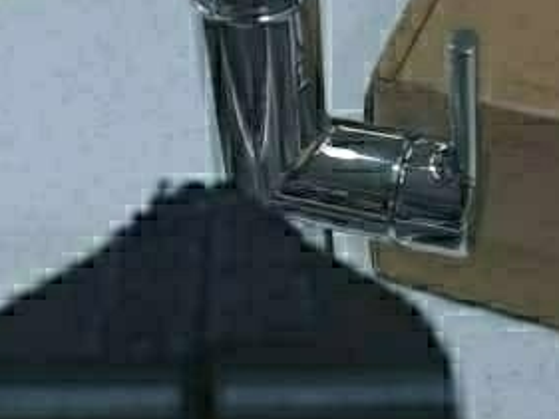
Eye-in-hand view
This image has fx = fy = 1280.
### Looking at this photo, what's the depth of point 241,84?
0.378 meters.

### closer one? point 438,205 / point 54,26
Point 438,205.

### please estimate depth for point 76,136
0.711 meters.

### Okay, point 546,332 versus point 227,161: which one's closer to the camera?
Point 227,161.

